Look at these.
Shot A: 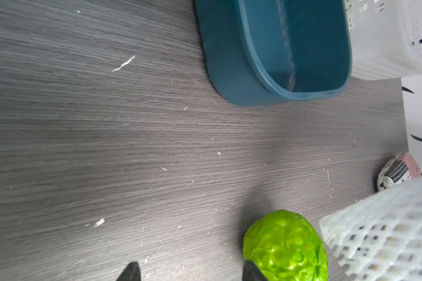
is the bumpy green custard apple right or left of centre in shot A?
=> right
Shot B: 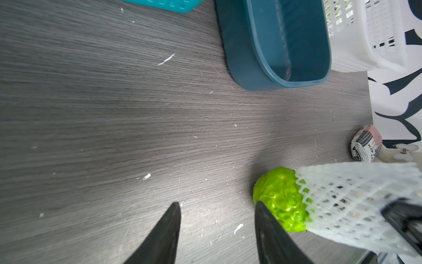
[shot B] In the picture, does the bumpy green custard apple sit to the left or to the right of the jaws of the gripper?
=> right
